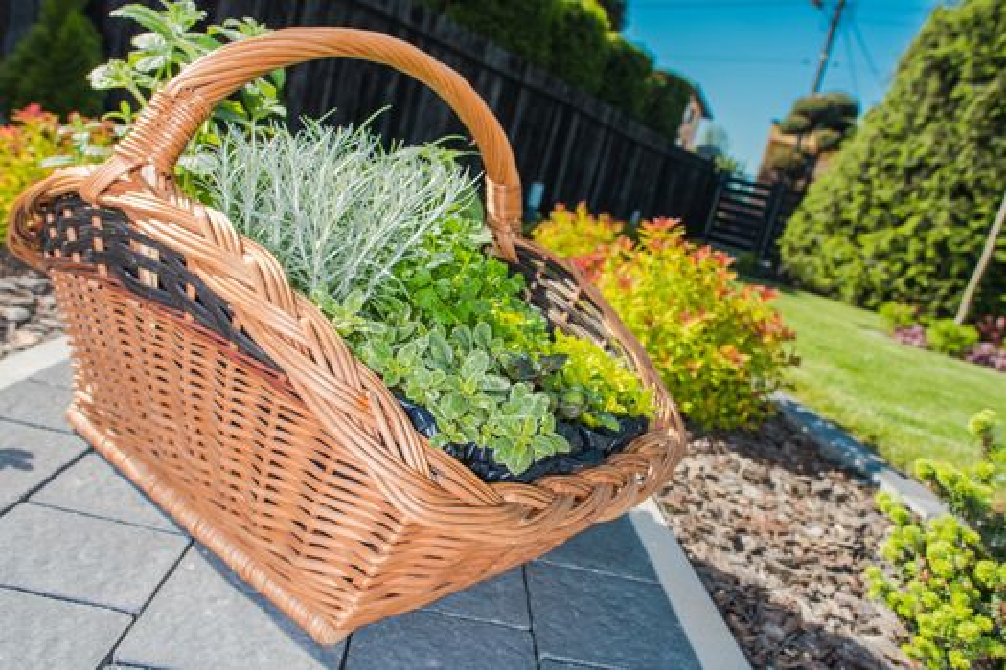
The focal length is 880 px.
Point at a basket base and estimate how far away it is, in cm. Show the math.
Location: (204, 529)
Opposite edges: (68, 412), (334, 644)
Size in the image = √((334 - 68)² + (644 - 412)²) = 353 px
Physical size ≈ 28.0 cm
Depth = focal length × physical size / size in the image = 880 × 28.0 / 353 = 69.8 cm
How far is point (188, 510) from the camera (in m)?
0.72
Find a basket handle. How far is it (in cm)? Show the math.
Location: (299, 48)
Opposite edges: (154, 98), (499, 125)
Size in the image = √((499 - 154)² + (125 - 98)²) = 346 px
Physical size ≈ 25.1 cm
Depth = focal length × physical size / size in the image = 880 × 25.1 / 346 = 63.8 cm
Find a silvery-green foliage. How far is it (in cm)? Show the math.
Location: (336, 201)
Opposite edges: (204, 184), (470, 205)
Size in the image = √((470 - 204)² + (205 - 184)²) = 267 px
Physical size ≈ 22.2 cm
Depth = focal length × physical size / size in the image = 880 × 22.2 / 267 = 73.2 cm
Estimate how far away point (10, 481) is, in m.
0.77
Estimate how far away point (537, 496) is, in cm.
56.7
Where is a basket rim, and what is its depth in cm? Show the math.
Location: (359, 385)
Opposite edges: (37, 184), (617, 512)
Size in the image = √((617 - 37)² + (512 - 184)²) = 666 px
Physical size ≈ 41.8 cm
Depth = focal length × physical size / size in the image = 880 × 41.8 / 666 = 55.2 cm
